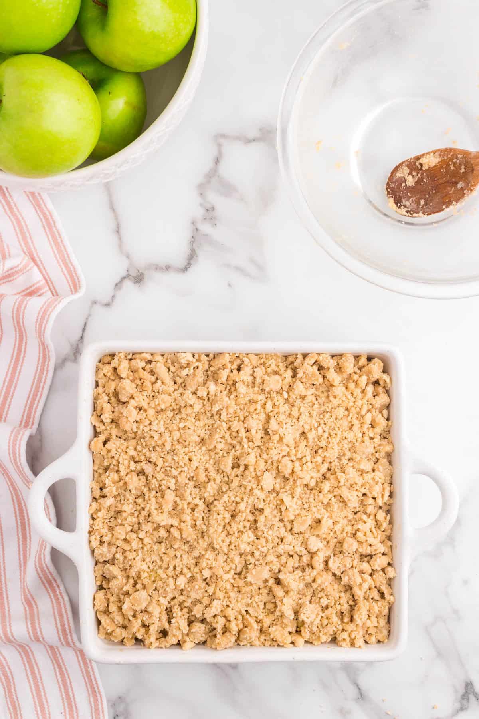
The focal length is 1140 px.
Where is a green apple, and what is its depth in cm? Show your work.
Pixel: (112, 101)
Endpoints: (88, 50), (129, 143)
Size in pixels = sqrt((129 - 88)**2 + (143 - 50)**2) = 102 px
Actual size ~ 7.0 cm
Distance = focal length * actual size / size in pixels = 1140 * 7.0 / 102 = 78.2 cm
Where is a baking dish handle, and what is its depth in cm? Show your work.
Pixel: (39, 506)
Endpoints: (52, 463), (60, 551)
Size in pixels = sqrt((60 - 52)**2 + (551 - 463)**2) = 88 px
Actual size ~ 6.1 cm
Distance = focal length * actual size / size in pixels = 1140 * 6.1 / 88 = 79.0 cm
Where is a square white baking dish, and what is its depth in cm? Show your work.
Pixel: (241, 654)
Endpoints: (32, 513), (457, 510)
Size in pixels = sqrt((457 - 32)**2 + (513 - 510)**2) = 425 px
Actual size ~ 29.5 cm
Distance = focal length * actual size / size in pixels = 1140 * 29.5 / 425 = 79.1 cm
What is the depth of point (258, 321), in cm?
86.9
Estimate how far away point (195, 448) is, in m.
0.806
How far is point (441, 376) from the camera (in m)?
0.873
